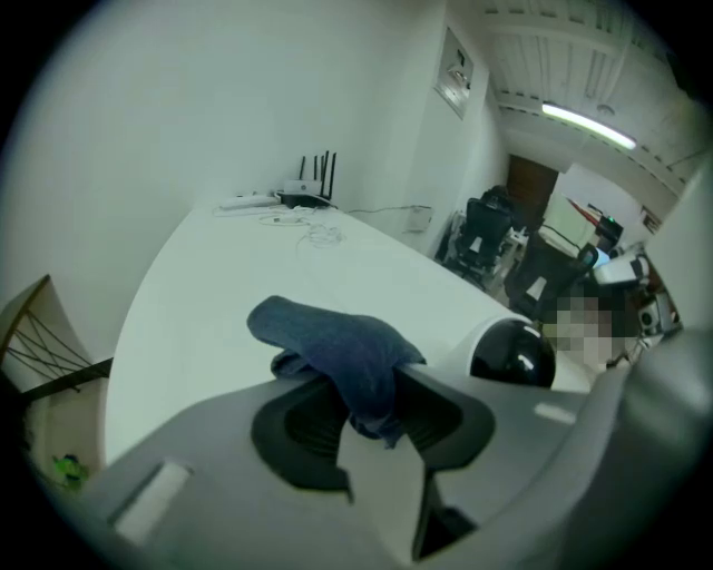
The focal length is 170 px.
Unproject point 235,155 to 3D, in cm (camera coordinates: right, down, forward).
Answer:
(-52.7, -53.5, 49.1)

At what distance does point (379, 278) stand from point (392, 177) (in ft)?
3.073

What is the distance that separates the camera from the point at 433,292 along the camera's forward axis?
0.957 feet

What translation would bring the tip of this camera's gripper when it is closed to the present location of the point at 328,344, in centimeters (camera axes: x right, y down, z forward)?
(-2.8, -1.9, -1.9)

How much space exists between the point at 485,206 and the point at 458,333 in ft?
5.421

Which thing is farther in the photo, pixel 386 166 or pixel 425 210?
pixel 425 210

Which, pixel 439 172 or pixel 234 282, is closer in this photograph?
pixel 234 282

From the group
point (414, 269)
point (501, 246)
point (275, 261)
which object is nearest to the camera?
point (275, 261)

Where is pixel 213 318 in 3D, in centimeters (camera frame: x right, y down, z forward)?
(-18.1, 4.3, 16.1)

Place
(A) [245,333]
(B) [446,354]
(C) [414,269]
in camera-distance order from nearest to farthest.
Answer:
(A) [245,333] < (B) [446,354] < (C) [414,269]

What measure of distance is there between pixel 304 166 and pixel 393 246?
26.02 inches

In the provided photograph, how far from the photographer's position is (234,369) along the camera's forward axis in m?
0.127

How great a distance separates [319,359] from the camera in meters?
0.088

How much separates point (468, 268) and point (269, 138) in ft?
7.090

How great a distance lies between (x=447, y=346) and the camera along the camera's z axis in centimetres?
19.7

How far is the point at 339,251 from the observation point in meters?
0.356

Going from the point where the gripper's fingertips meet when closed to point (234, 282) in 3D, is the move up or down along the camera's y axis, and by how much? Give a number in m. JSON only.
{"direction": "up", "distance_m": 0.056}

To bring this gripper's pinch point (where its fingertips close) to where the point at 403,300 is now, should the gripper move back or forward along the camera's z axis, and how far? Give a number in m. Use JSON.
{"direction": "forward", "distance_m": 0.149}

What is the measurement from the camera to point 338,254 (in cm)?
34.2

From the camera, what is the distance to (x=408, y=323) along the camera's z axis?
0.221 metres

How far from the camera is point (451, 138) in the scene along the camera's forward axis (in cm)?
91.9

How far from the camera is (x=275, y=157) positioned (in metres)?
0.599

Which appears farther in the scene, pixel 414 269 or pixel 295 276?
pixel 414 269

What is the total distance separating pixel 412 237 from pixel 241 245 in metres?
1.214

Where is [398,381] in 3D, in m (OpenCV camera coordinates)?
(0.022, 0.061, 0.095)

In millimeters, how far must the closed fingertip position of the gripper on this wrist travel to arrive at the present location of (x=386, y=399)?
27

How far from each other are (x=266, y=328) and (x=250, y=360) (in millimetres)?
76
